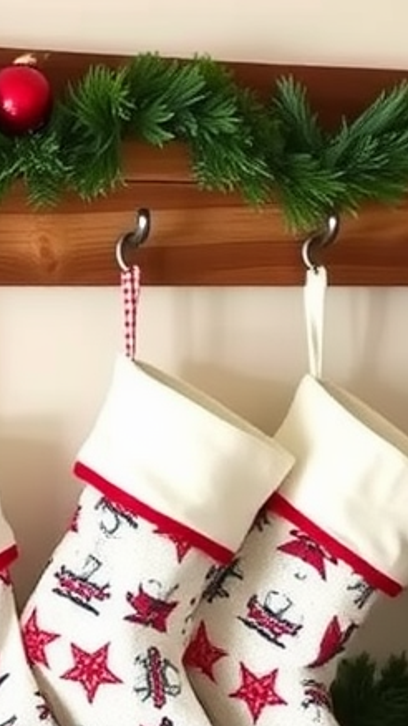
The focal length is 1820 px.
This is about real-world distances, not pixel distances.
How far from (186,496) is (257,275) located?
0.27 metres

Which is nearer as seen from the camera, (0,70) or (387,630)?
(0,70)

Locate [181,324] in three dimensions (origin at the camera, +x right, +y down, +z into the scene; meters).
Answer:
(-0.02, -0.03, 1.60)

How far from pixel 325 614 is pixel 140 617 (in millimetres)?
172

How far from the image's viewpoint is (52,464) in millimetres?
1558

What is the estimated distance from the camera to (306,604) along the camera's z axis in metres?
1.51

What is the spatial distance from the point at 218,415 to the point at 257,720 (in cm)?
26

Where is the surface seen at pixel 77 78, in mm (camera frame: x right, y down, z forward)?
(-106, -236, 1512)

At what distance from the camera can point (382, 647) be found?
1729mm

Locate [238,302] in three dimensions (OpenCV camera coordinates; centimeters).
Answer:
(3, -5, 163)

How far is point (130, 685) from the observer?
1430mm

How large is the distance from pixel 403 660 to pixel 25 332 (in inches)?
19.4

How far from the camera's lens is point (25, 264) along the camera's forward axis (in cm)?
151

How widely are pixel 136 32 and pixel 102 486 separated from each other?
0.41 metres

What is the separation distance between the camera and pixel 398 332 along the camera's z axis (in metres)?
1.72

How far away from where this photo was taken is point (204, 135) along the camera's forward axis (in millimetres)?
1509

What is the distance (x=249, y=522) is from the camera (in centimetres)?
148

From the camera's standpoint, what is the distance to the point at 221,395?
1.63 m

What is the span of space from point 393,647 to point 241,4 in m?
0.62
